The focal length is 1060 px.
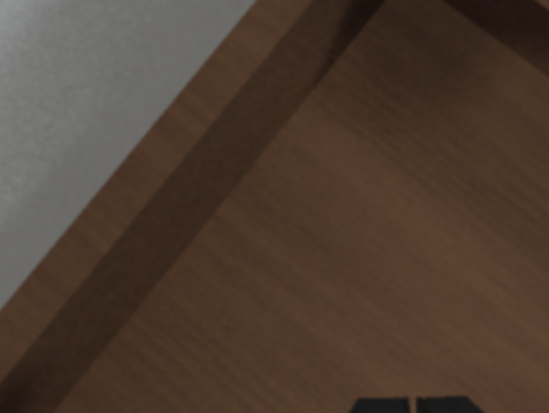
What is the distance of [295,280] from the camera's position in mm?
205

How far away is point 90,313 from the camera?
18.7cm

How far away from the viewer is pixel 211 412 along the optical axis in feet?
0.672

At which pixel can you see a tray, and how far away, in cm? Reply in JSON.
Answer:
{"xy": [504, 267], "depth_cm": 19.8}

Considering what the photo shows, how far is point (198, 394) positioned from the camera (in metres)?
0.206

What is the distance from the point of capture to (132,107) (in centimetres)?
21.8
